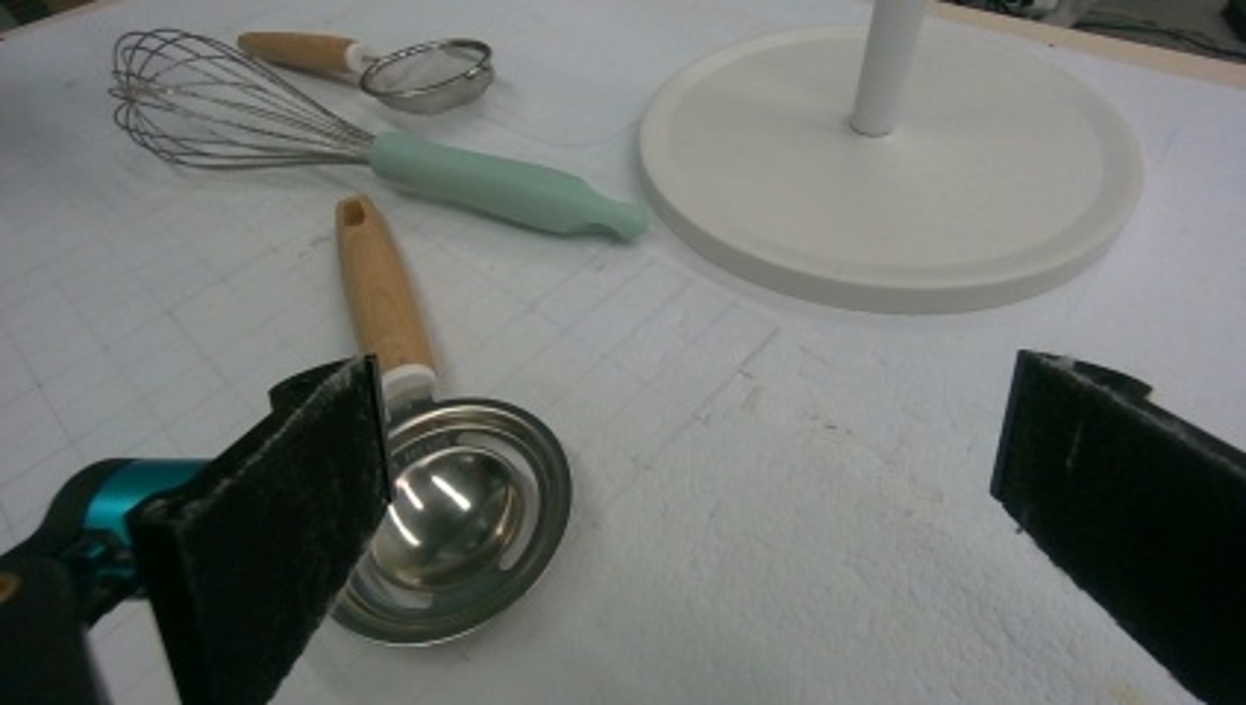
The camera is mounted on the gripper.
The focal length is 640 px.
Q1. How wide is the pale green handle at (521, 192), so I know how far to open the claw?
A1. approximately 2.3 cm

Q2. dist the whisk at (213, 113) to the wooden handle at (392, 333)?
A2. approximately 26.3 cm

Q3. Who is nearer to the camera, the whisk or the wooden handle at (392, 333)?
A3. the wooden handle

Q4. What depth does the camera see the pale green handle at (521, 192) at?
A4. approximately 25.8 cm

